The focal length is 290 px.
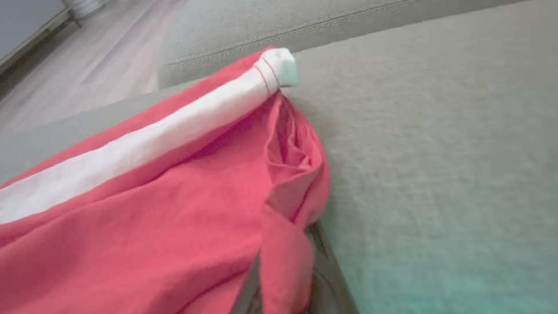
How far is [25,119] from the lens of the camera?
146.2cm

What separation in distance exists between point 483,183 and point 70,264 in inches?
6.35

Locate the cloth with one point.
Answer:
(280, 240)

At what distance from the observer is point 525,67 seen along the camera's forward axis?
0.138 m

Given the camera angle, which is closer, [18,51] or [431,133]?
[431,133]

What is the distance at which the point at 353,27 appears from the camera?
14.03 inches

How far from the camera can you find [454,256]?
0.084 m

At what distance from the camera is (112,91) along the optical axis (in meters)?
1.347

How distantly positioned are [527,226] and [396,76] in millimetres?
103

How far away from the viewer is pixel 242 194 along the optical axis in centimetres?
11.6

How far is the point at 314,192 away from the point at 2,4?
2.745 meters

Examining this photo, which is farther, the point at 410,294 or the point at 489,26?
the point at 489,26

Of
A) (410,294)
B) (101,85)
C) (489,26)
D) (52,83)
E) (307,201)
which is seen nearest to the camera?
(410,294)

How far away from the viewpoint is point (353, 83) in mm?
169

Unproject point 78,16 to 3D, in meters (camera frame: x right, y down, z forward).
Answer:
(-1.753, -1.226, 2.701)

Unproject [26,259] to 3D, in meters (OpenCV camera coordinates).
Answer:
(-0.101, 0.041, 0.112)

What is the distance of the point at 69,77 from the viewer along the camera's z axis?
66.75 inches

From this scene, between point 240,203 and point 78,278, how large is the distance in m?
0.070
